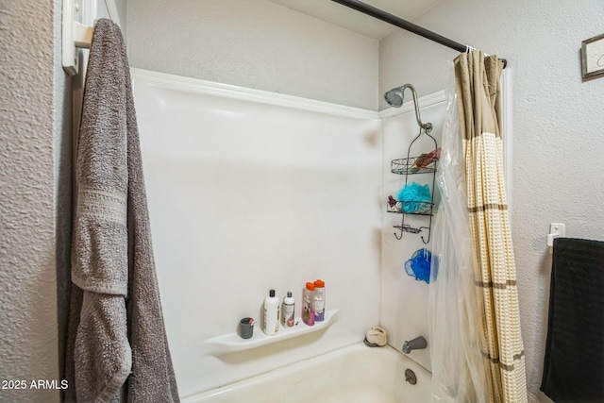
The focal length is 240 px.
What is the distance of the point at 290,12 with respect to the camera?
1399 mm

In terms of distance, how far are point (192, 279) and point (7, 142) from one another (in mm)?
859

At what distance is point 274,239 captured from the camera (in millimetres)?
1287

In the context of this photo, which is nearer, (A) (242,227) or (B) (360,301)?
(A) (242,227)

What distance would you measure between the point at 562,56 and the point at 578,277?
0.79 m

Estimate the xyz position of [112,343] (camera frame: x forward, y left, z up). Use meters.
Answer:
(0.44, 0.34, -0.26)

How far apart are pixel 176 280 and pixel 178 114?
2.43ft

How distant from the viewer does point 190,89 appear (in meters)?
1.09

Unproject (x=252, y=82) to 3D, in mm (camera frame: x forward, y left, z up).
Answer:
(1312, 266, 639)

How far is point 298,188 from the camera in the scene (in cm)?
134

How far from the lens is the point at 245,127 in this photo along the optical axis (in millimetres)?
1205

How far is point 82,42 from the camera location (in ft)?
1.60

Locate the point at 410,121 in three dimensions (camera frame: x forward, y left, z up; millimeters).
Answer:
(1411, -625, 464)

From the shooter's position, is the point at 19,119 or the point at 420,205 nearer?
the point at 19,119

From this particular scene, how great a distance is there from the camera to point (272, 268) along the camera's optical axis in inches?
50.5

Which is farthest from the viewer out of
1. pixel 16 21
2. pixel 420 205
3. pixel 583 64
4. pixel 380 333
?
pixel 380 333

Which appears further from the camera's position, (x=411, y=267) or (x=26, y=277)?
(x=411, y=267)

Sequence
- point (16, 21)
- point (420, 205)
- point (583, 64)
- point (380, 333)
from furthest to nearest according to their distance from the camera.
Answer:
point (380, 333), point (420, 205), point (583, 64), point (16, 21)

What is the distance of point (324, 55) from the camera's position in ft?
4.93

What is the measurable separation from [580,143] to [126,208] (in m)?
1.42

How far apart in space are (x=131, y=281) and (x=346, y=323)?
1.29 metres

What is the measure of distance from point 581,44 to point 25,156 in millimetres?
1572

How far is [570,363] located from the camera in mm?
827
